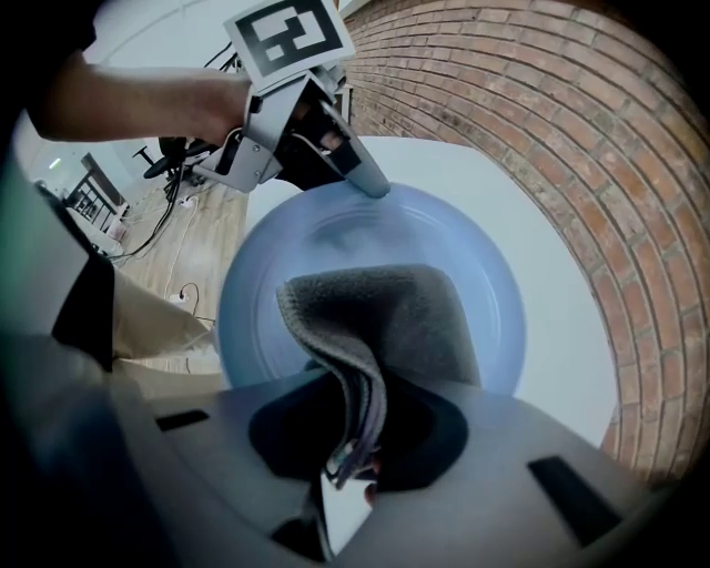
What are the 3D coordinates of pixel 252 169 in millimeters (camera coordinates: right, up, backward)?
(-91, 96, -112)

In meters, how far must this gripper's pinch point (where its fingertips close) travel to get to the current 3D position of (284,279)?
0.093

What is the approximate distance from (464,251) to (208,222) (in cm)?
186.5

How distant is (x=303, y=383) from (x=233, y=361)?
6.8cm

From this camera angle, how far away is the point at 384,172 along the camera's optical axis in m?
0.250

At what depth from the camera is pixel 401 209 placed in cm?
17.6

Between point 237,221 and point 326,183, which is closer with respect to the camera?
point 326,183

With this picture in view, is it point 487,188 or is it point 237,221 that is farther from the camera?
point 237,221

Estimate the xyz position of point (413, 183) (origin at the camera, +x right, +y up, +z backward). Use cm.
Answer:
(8.8, 16.1, -24.4)

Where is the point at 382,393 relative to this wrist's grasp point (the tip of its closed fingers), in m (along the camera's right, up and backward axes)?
(0.019, -0.006, 0.028)

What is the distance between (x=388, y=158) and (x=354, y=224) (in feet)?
0.693

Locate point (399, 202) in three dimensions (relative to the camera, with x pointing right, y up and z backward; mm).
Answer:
(45, 89, -174)

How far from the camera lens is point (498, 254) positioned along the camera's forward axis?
5.49 inches

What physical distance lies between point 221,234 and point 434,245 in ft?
5.137

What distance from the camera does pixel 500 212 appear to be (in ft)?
0.793

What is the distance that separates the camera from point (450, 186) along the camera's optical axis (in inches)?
10.00

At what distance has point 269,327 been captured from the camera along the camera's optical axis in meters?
0.126

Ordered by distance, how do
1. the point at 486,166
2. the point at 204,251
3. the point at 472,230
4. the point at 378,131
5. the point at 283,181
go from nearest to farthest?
the point at 472,230 < the point at 283,181 < the point at 486,166 < the point at 378,131 < the point at 204,251

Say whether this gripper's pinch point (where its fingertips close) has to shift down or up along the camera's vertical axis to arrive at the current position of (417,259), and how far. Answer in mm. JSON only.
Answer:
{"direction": "up", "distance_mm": 77}

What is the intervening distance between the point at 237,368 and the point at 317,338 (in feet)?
0.232

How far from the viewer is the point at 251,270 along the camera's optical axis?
0.419 ft

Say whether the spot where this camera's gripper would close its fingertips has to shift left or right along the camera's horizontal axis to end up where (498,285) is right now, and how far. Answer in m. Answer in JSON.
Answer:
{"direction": "right", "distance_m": 0.142}

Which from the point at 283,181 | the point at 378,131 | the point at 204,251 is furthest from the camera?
the point at 204,251

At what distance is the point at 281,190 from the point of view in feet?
0.671

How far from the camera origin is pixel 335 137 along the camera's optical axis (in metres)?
0.107

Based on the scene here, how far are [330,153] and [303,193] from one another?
0.048 metres

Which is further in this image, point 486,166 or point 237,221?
point 237,221
